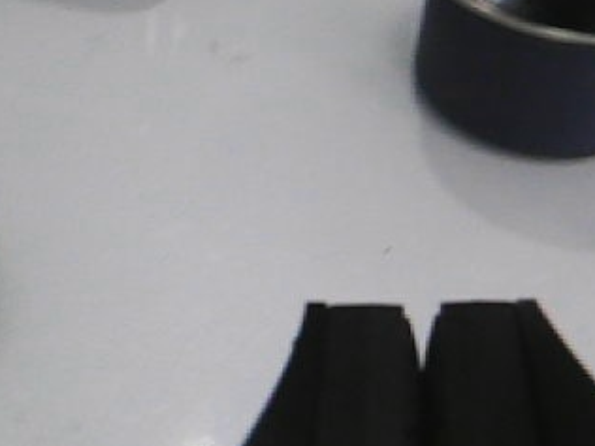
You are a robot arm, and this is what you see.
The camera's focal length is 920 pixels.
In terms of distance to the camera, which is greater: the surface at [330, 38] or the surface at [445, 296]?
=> the surface at [330, 38]
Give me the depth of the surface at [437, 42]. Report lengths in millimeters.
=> 548 millimetres
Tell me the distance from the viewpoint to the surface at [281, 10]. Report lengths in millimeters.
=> 659 millimetres
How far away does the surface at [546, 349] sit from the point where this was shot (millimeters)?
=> 101 millimetres
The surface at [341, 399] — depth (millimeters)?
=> 95 millimetres
